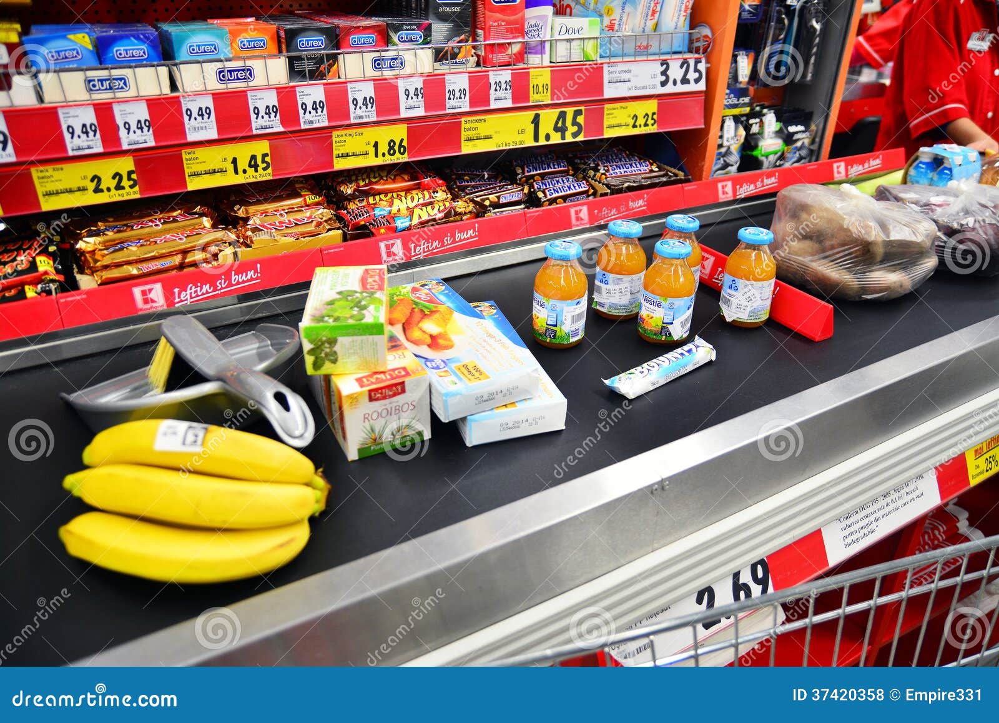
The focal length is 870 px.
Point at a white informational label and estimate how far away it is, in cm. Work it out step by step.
Position in the image: (692, 606)
Endpoints: (619, 662), (769, 574)
Apparent size = sqrt((769 - 619)^2 + (662 - 574)^2) = 174 px
Real size: about 15.1 cm
Depth = focal length * real size / apparent size = 870 * 15.1 / 174 = 75.5 cm
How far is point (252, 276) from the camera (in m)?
0.902
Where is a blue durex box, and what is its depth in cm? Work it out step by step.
Position in the image: (62, 47)
Endpoints: (25, 48), (95, 47)
Apparent size = sqrt((95 - 25)^2 + (48 - 47)^2) = 70 px
Real size: about 6.8 cm
Depth = focal length * real size / apparent size = 870 * 6.8 / 70 = 84.5 cm
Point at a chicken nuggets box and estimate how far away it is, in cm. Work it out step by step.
Position in the image: (462, 351)
Endpoints: (389, 289), (519, 399)
Apparent size = sqrt((519 - 389)^2 + (399 - 289)^2) = 170 px
Real size: about 14.3 cm
Depth = focal length * real size / apparent size = 870 * 14.3 / 170 = 73.2 cm
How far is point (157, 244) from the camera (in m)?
0.959
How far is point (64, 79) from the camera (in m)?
0.837
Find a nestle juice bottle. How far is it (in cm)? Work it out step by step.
Position in the image: (561, 297)
Endpoints: (557, 348), (564, 241)
Apparent size = sqrt((564 - 557)^2 + (348 - 241)^2) = 107 px
Real size: about 9.9 cm
Depth = focal length * real size / apparent size = 870 * 9.9 / 107 = 80.5 cm
